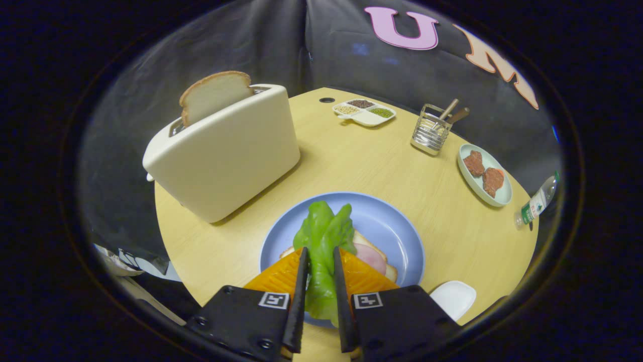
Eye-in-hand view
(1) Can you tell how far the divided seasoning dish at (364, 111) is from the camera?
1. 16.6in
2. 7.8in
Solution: 1
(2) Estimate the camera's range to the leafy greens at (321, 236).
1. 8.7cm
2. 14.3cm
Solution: 2
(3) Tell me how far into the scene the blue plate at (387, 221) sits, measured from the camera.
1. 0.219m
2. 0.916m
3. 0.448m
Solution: 1
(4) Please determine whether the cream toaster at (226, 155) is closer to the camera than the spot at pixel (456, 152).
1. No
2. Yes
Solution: 2
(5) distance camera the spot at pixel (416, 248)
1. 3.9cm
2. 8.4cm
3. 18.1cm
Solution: 3
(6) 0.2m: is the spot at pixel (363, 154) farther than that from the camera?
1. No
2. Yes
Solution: 2
